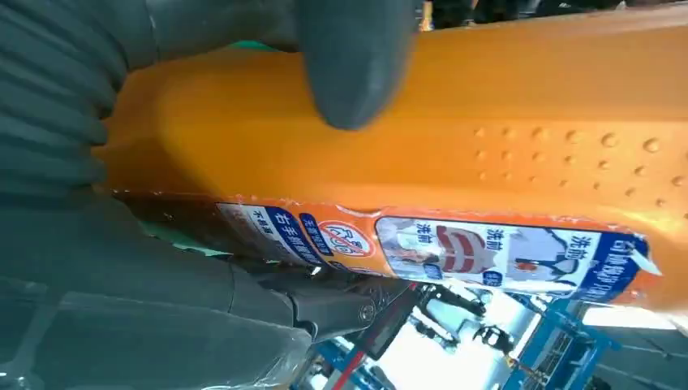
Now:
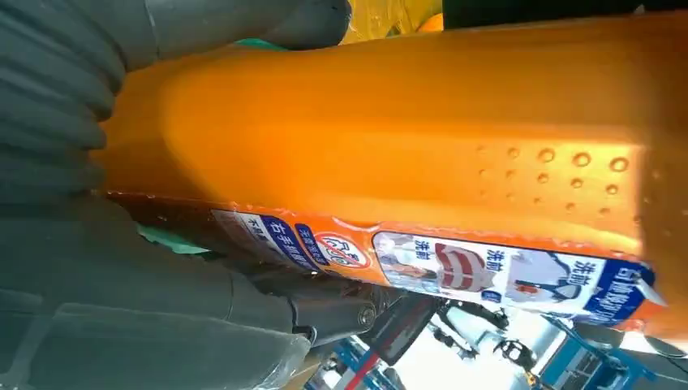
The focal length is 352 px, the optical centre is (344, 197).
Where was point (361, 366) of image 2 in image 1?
[347, 365]
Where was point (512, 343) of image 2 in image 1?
[490, 329]
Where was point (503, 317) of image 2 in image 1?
[480, 304]
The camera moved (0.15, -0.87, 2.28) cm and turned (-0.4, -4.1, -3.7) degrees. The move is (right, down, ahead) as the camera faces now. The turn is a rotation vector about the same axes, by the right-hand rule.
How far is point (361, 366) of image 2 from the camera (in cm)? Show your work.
Same point in image 1: (347, 365)
Lens distortion: small
With the camera's turn undone = (347, 365) rotated by (0.4, 4.1, 3.7) degrees = (361, 363)
Shift in y = 363 − 366 = -3 px, too small to triangulate
Depth ≈ 229.4 cm
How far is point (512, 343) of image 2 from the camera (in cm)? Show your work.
Same point in image 1: (490, 329)
Lens distortion: small
With the camera's turn undone = (490, 329) rotated by (0.4, 4.1, 3.7) degrees = (511, 341)
Shift in y = 341 − 343 = -2 px, too small to triangulate
Depth ≈ 252.3 cm
